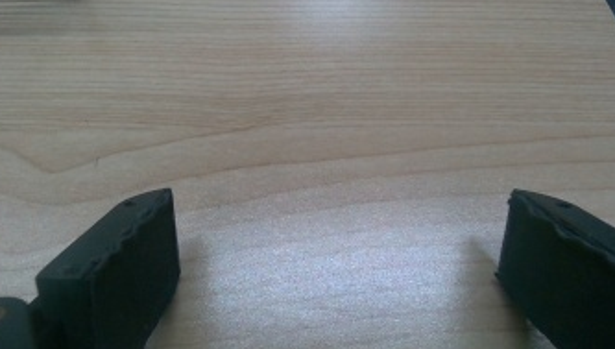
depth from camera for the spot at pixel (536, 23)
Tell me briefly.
From where the picture was taken, the spot at pixel (536, 23) is about 15.3 centimetres away.

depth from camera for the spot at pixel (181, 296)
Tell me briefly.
From where the picture was taken, the spot at pixel (181, 296) is about 10.0 centimetres away.

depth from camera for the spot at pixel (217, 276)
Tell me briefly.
From where the picture was taken, the spot at pixel (217, 276) is about 10.3 centimetres away.

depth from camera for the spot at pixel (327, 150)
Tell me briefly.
From where the picture was taken, the spot at pixel (327, 150) is about 12.3 centimetres away.

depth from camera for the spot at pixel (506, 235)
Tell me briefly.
From where the picture was taken, the spot at pixel (506, 235) is about 8.6 centimetres away.

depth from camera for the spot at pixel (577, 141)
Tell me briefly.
From where the picture was taken, the spot at pixel (577, 141) is about 12.5 centimetres away.

